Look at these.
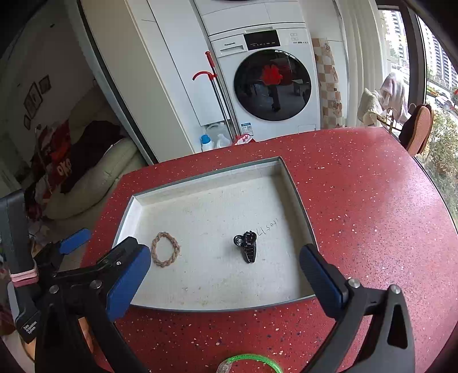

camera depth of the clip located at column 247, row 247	201 mm
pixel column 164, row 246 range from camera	258 mm
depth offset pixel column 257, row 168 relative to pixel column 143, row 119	-573 mm
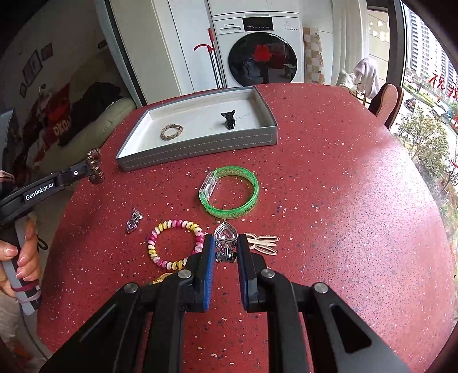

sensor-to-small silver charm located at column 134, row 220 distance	223 mm
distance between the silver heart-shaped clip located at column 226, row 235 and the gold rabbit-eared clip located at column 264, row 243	71 mm
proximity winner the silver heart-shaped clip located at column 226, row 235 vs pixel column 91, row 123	the silver heart-shaped clip located at column 226, row 235
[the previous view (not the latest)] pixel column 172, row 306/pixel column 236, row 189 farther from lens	pixel column 236, row 189
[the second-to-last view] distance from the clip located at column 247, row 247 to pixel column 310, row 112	1160 mm
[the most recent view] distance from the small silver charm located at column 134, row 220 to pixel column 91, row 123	1108 mm
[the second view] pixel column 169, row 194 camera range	248 mm
